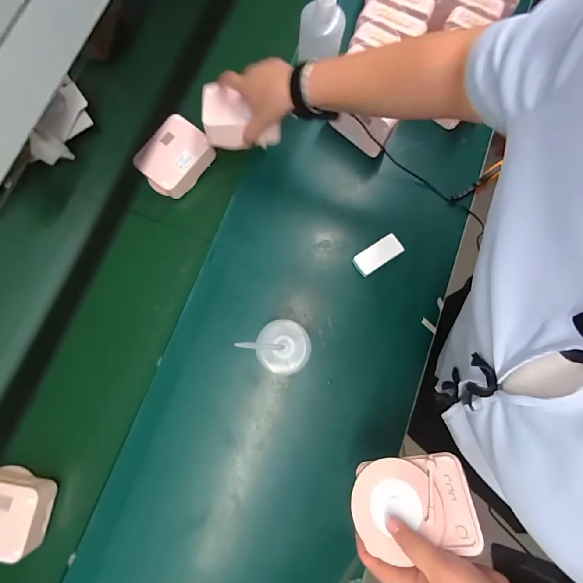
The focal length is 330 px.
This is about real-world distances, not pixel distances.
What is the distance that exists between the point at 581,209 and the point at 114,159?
2.493ft

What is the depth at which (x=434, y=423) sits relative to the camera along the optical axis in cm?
57.7

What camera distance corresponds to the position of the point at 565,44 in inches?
8.77

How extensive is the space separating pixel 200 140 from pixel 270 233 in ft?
0.69

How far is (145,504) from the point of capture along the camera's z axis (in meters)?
0.54

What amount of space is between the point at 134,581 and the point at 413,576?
0.44 metres

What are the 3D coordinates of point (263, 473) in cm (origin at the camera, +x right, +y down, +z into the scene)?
(-4.7, 30.1, 54.0)

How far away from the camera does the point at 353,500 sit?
15.38 inches

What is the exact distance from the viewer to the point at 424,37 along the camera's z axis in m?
0.37

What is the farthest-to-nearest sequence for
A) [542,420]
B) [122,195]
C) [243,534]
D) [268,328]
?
[122,195] > [243,534] > [268,328] > [542,420]

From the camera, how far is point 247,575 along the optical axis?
523mm

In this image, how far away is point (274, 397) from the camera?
0.56 metres

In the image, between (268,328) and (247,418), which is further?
(247,418)

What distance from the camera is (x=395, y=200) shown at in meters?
0.67

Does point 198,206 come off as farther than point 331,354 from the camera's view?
Yes

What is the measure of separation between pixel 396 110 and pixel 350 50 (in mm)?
233

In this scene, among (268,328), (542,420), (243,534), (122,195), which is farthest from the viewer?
(122,195)

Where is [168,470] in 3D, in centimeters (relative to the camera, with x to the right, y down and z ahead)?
(-20.8, 30.1, 55.0)

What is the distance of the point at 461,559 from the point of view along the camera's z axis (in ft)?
1.08

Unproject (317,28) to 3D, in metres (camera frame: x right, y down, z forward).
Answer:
(0.043, -0.430, 0.534)

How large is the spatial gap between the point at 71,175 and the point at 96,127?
0.11m

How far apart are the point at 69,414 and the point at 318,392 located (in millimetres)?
439

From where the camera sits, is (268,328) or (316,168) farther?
(316,168)
